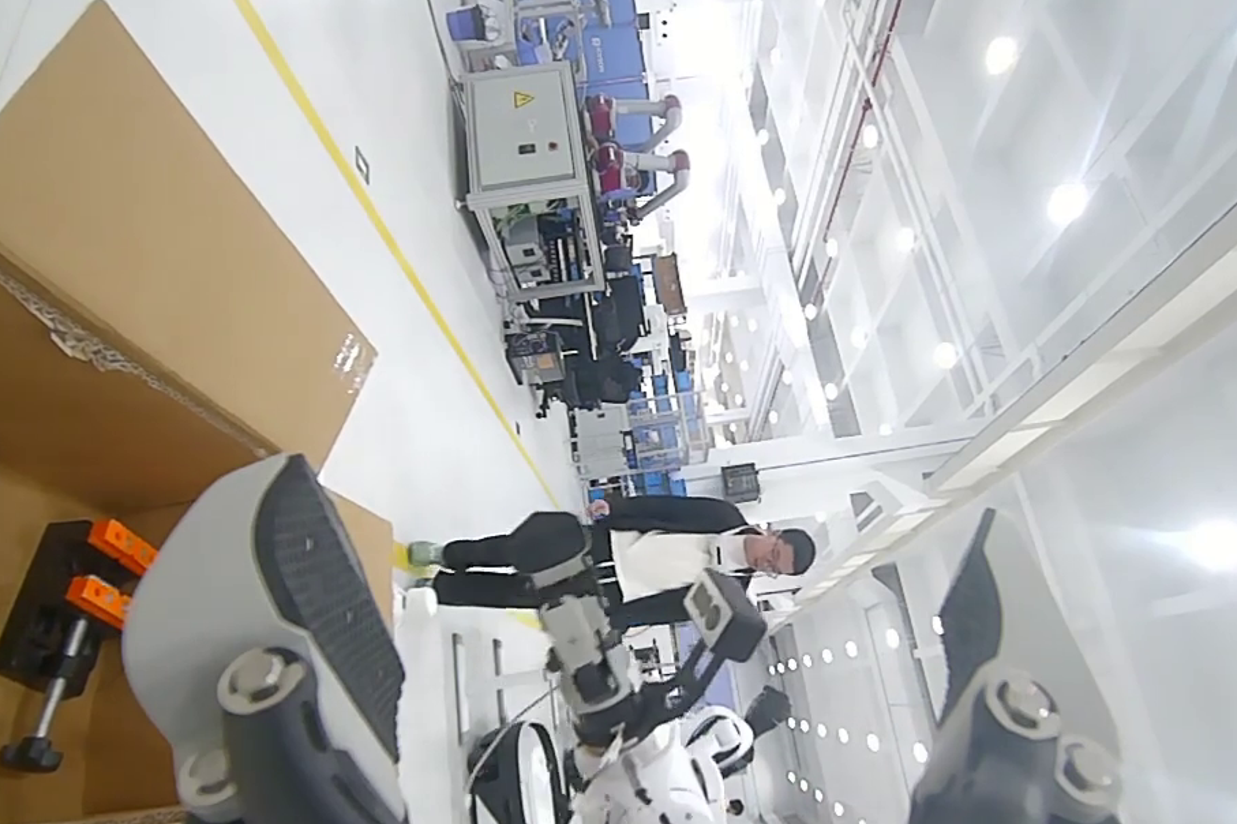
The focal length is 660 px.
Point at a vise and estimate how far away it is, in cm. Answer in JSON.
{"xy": [66, 633], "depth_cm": 36.0}
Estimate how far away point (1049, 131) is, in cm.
432.0
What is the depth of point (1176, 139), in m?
3.300
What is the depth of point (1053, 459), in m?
4.659
